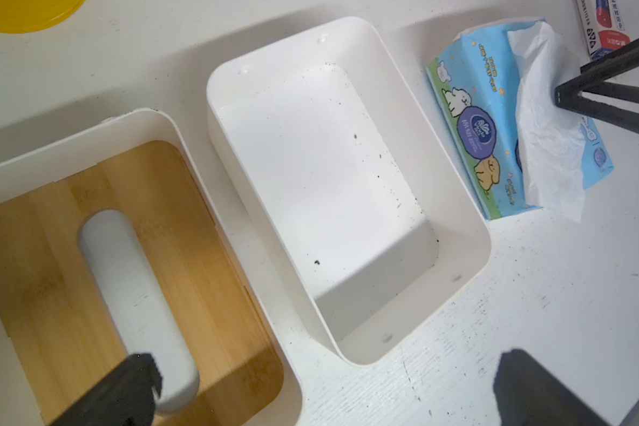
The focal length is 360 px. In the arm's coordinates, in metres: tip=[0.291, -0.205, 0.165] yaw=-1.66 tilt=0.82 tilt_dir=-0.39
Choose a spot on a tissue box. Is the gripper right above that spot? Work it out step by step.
Tissue box: at (474, 74)
Going straight down, the gripper lands at: (258, 319)
Offset right in the picture ≈ 0.147 m
Offset up in the picture ≈ 0.162 m
Picture right, in the arm's axes = (cos(yaw), sin(yaw)) = (cos(-1.66), sin(-1.66)) = (-0.089, -0.996)
Picture up, in the arm's axes = (-sin(yaw), cos(yaw)) = (0.996, -0.089)
Move = offset right × picture right + offset up × picture up = 0.147 × (-0.089, -0.996) + 0.162 × (0.996, -0.089) = (0.148, -0.161) m
Target = tip + move = (0.291, -0.205) + (0.148, -0.161) = (0.439, -0.366) m
Length of the move = √(0.148² + (-0.161)²) = 0.219 m
Lined up (within 0.02 m)? 0.219 ≥ 0.02, so no
